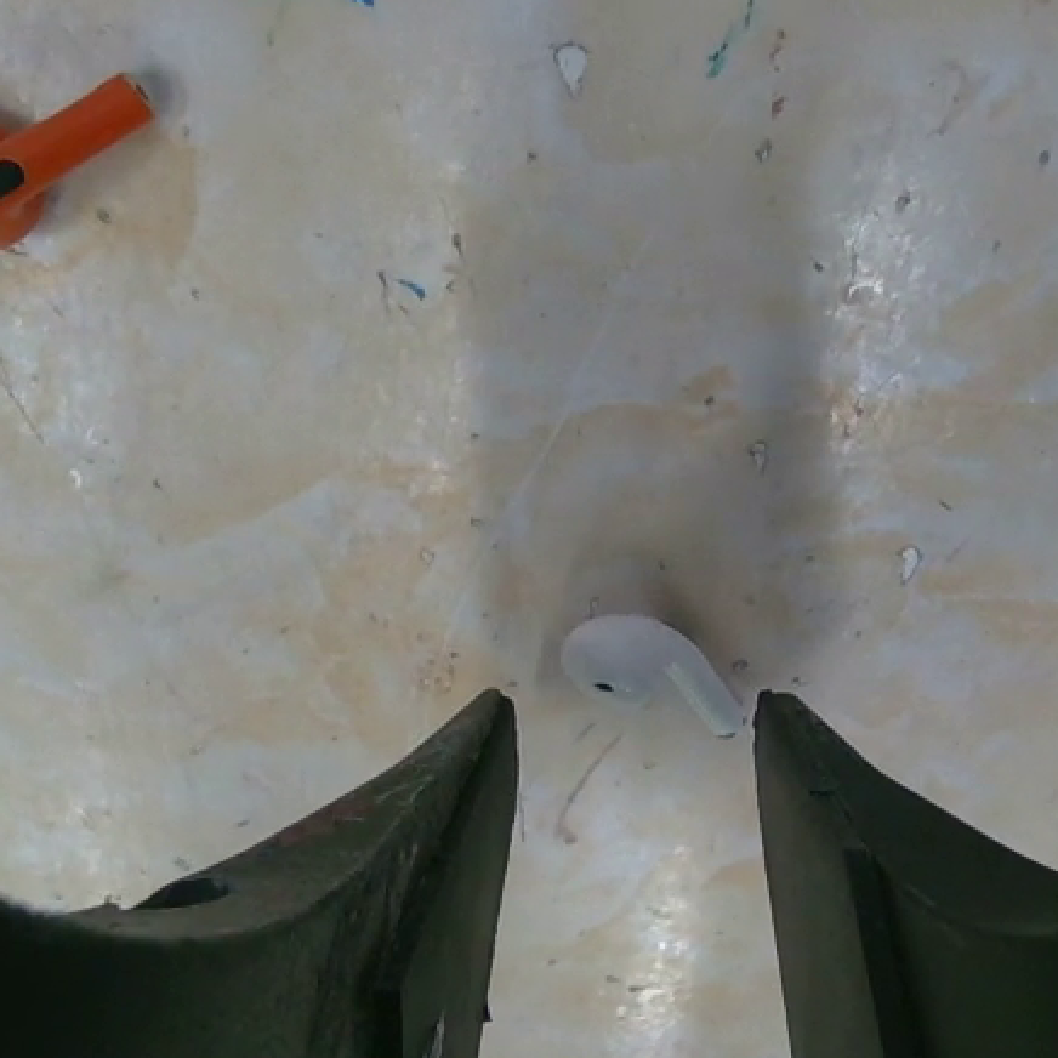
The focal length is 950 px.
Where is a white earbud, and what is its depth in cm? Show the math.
Position in the image: (619, 656)
Edge pixels: (567, 639), (731, 692)
Apparent size = √((731 − 567)² + (692 − 639)²) = 172 px
Actual size ≈ 2.9 cm
Depth = focal length × actual size ÷ apparent size = 950 × 2.9 ÷ 172 = 16.0 cm
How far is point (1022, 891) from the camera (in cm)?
7.2
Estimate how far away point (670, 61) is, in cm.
11.4
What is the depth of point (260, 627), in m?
0.152
